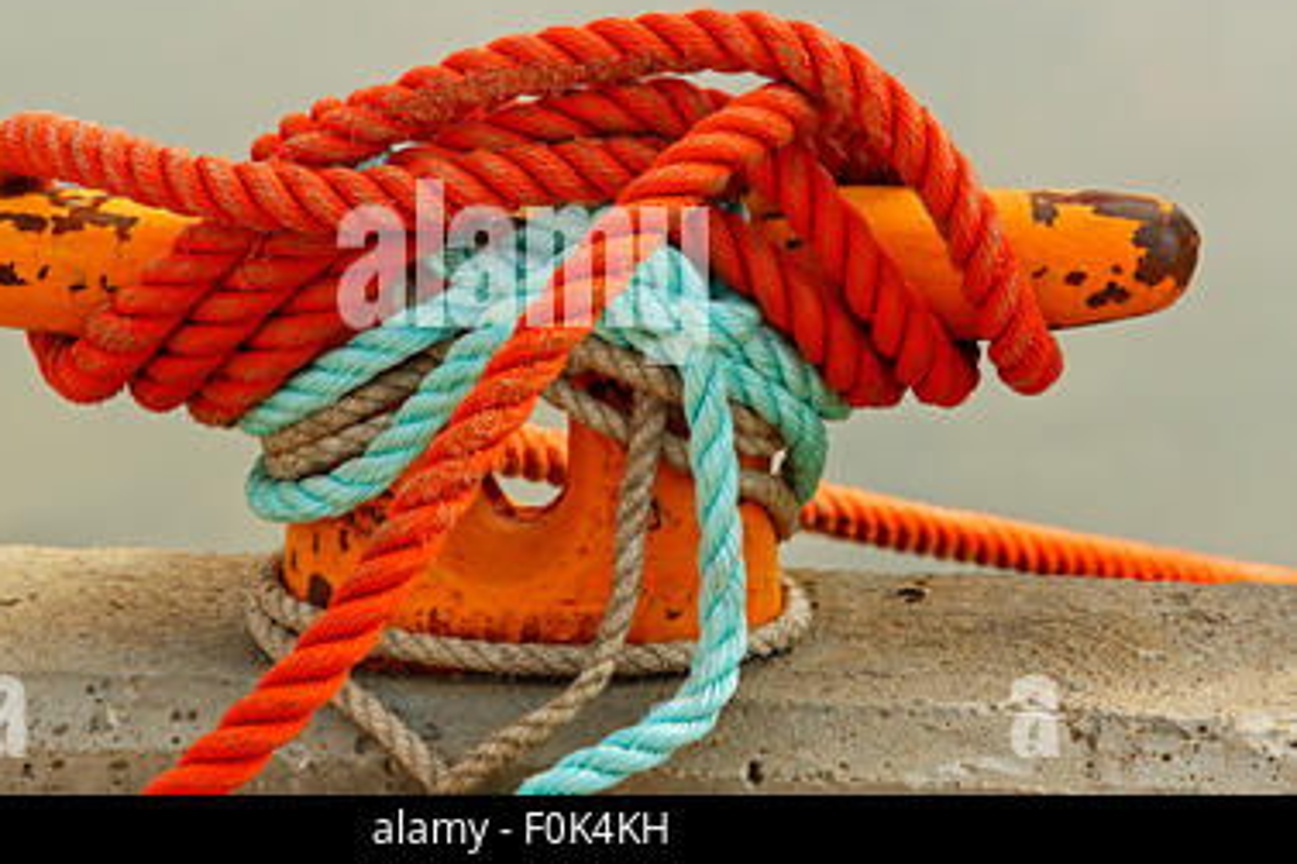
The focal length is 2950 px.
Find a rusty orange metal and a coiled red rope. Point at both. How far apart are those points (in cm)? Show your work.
Rusty orange metal: at (504, 538), depth ~ 111.6 cm
Coiled red rope: at (528, 156), depth ~ 108.3 cm
Gap across the image ~ 14.3 cm
Depth gap = 111.6 - 108.3 = 3.3 cm
Straight-line distance = sqrt(gap across the image**2 + depth gap**2) = sqrt(14.3**2 + 3.3**2) = 14.7 cm
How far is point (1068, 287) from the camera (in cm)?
110.0
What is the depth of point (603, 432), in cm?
108.3
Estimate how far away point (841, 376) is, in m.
1.103
